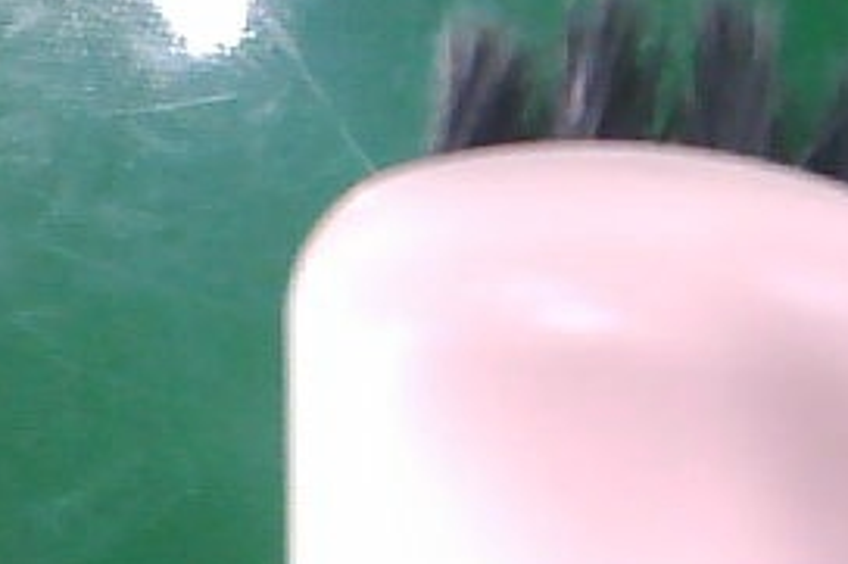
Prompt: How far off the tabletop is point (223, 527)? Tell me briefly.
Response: Measured up from the tabletop, point (223, 527) is at 0.0 inches.

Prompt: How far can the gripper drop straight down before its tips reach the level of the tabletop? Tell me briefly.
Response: The tool tip's height over the tabletop is 3.6 inches.

